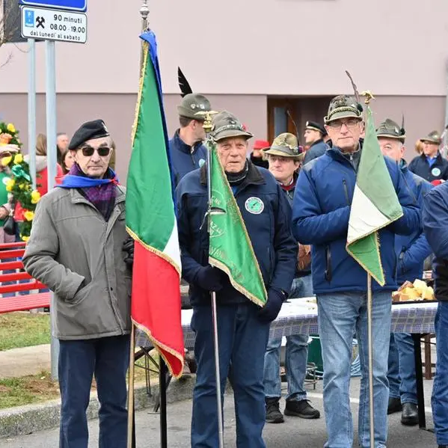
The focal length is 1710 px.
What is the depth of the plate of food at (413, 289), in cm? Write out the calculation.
Opposite edges: (392, 293), (433, 291)
Physical size: about 30.9 cm
Apparent size = sqrt((433 - 392)^2 + (293 - 291)^2) = 41 px
Depth = focal length * physical size / apparent size = 1710 * 30.9 / 41 = 1288.8 cm
